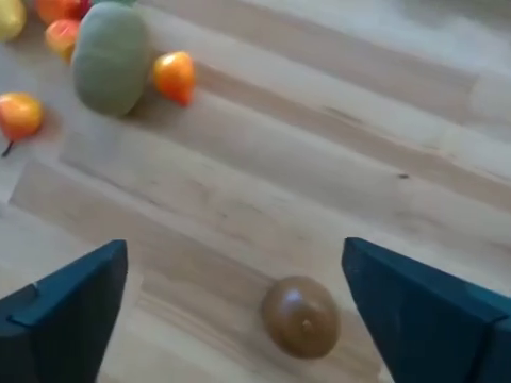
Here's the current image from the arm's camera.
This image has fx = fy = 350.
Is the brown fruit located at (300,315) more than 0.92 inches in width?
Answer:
Yes.
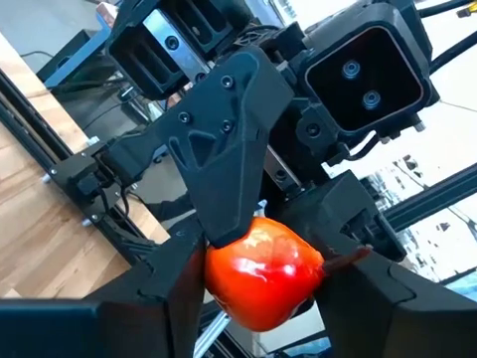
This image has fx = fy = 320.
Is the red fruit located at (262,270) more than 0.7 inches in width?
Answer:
Yes.
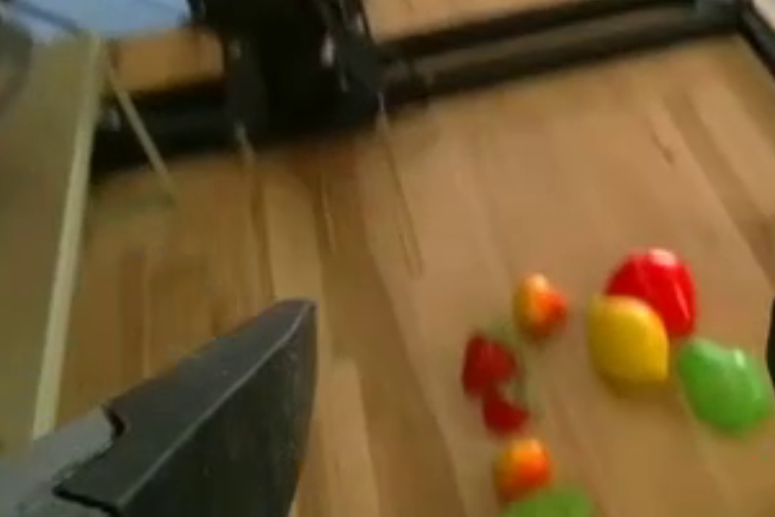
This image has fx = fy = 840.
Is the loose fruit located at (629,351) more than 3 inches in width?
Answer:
No.
